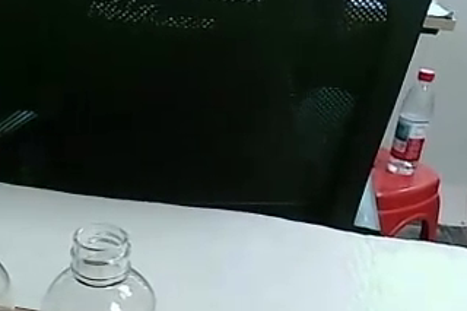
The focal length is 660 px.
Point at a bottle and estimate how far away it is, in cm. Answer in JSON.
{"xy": [415, 114], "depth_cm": 136.7}
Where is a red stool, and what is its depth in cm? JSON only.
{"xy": [409, 199], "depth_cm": 143.0}
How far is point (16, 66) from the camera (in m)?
0.611
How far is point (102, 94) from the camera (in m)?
0.612
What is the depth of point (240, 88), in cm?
58.6
